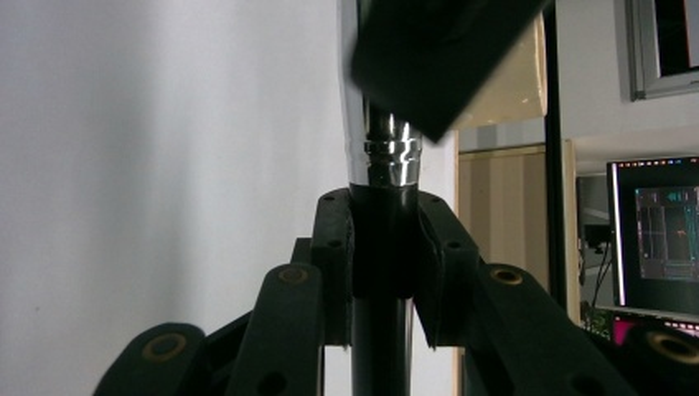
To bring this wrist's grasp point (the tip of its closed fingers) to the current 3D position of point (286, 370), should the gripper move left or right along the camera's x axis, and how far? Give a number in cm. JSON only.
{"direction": "left", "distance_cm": 1.8}

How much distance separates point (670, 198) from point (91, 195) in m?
1.93

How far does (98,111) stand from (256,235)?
80 mm

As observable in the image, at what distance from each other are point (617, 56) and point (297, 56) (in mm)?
1461

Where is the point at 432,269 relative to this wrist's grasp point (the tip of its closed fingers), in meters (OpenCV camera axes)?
(0.010, 0.007, -0.034)

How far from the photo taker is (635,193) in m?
1.51

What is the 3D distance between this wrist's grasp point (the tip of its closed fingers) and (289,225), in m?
0.09

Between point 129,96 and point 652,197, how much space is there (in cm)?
190.5

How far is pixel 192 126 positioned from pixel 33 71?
5.0 cm

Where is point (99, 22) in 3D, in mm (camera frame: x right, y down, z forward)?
(-81, -58, 116)

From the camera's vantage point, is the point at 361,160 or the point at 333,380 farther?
the point at 333,380

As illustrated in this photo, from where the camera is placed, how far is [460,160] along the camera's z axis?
1521mm

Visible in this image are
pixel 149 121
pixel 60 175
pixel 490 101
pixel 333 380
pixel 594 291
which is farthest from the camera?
pixel 594 291

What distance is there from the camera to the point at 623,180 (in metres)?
1.53

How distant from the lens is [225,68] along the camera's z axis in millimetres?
158

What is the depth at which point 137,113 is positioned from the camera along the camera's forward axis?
12.5cm

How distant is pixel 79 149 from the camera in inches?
4.32

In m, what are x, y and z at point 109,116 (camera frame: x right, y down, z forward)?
(-0.079, -0.027, 0.117)

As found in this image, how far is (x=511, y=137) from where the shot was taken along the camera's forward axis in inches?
54.44

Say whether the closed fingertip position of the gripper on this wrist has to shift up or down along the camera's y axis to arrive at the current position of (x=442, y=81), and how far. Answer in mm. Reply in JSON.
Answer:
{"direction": "up", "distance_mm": 25}

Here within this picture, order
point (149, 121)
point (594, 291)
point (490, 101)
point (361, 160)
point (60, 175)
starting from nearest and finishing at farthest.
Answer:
point (361, 160), point (60, 175), point (149, 121), point (490, 101), point (594, 291)

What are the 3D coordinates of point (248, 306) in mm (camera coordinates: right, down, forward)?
(-45, 49, 163)

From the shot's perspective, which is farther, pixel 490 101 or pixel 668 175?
pixel 668 175

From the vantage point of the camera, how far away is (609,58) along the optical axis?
48.64 inches

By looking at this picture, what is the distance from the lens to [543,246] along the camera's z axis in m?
1.30

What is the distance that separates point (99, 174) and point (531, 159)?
148.3cm

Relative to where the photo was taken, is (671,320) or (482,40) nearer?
(482,40)
